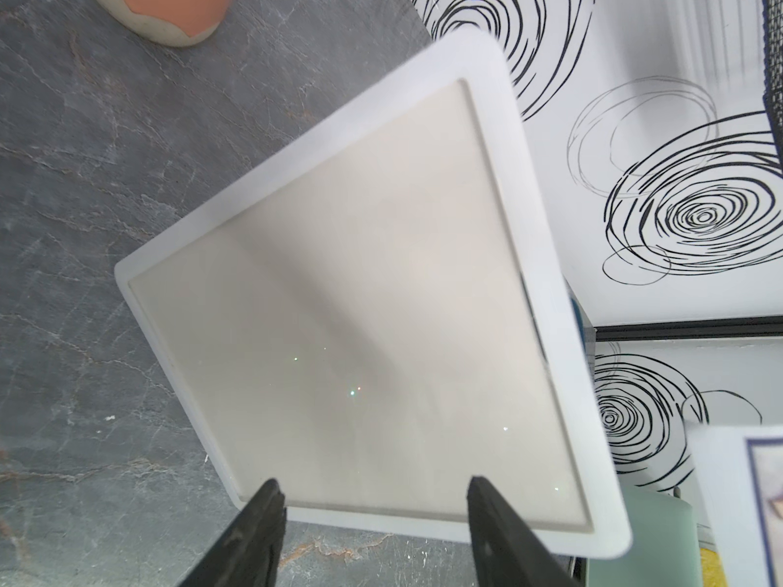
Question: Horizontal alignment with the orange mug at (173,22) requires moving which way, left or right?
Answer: Left.

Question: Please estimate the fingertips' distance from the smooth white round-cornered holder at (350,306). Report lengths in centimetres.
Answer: About 6.1 cm.

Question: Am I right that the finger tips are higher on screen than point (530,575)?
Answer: Yes.

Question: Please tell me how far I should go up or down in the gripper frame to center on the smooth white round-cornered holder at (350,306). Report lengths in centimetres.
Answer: Up: 2.5 cm.

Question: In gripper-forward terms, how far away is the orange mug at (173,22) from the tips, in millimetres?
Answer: About 190 mm.

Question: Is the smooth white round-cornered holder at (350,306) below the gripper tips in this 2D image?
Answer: No.

